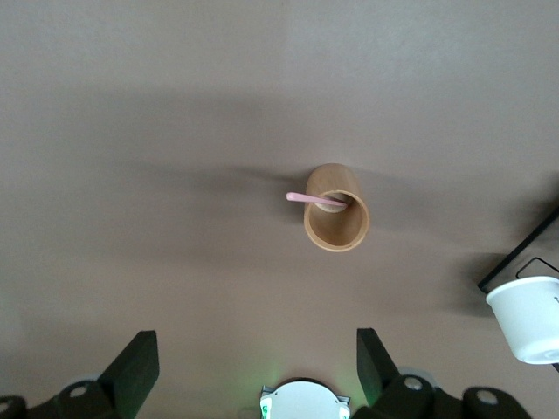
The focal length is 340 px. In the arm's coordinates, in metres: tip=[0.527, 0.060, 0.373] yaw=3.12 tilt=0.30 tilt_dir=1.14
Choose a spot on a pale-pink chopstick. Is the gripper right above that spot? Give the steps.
Pale-pink chopstick: pixel (293, 196)
Going straight down, the gripper lands at: (302, 155)
Error right in the picture: about -0.003 m
Error up in the picture: about -0.019 m
Picture right, in the arm's axes = (cos(yaw), sin(yaw)) = (cos(3.12), sin(3.12)) = (-1.000, 0.022)
Picture up, in the arm's axes = (-sin(yaw), cos(yaw)) = (-0.022, -1.000)
Move = error right * picture right + error up * picture up = -0.003 * (-1.000, 0.022) + (-0.019) * (-0.022, -1.000) = (0.003, 0.019) m
New position = tip + move = (0.527, 0.060) + (0.003, 0.019) = (0.530, 0.079) m
Distance to move = sqrt(0.003^2 + 0.019^2) = 0.019 m
Lined up (within 0.02 m)? 0.019 < 0.02, so yes
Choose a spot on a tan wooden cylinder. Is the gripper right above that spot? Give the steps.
Tan wooden cylinder: pixel (336, 231)
Going straight down, the gripper lands at: (302, 155)
Error right in the picture: about 0.052 m
Error up in the picture: about -0.086 m
Picture right, in the arm's axes = (cos(yaw), sin(yaw)) = (cos(3.12), sin(3.12)) = (-1.000, 0.022)
Picture up, in the arm's axes = (-sin(yaw), cos(yaw)) = (-0.022, -1.000)
Move = error right * picture right + error up * picture up = 0.052 * (-1.000, 0.022) + (-0.086) * (-0.022, -1.000) = (-0.050, 0.087) m
New position = tip + move = (0.527, 0.060) + (-0.050, 0.087) = (0.477, 0.147) m
Distance to move = sqrt((-0.050)^2 + 0.087^2) = 0.100 m
Lined up (within 0.02 m)? 0.100 >= 0.02, so no
